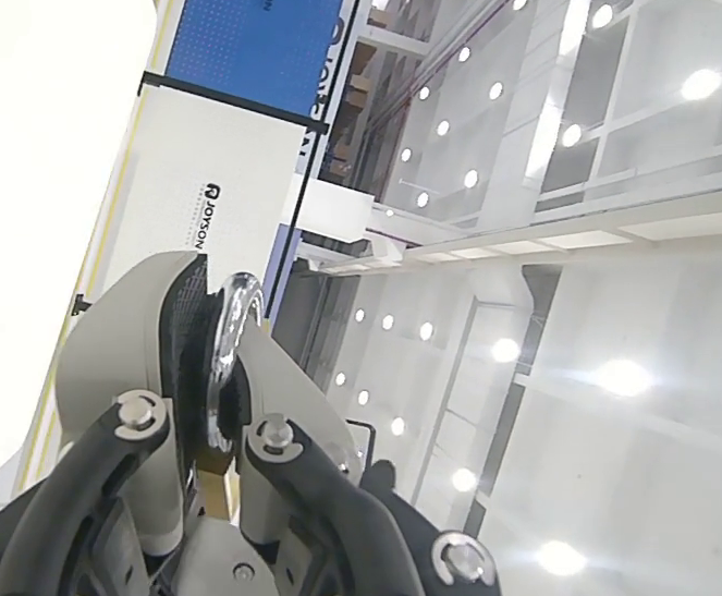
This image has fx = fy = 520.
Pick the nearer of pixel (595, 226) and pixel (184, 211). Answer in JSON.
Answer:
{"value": "pixel (184, 211)"}
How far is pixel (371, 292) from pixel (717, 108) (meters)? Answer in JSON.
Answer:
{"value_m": 5.44}
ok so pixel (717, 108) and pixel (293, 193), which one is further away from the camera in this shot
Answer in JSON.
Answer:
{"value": "pixel (717, 108)"}
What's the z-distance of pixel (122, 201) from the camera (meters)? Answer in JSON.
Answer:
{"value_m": 2.91}
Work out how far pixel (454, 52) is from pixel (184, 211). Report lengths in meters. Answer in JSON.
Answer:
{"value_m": 7.94}
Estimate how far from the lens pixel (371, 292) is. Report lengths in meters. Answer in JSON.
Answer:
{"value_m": 10.14}
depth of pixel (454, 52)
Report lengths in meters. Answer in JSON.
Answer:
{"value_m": 9.52}
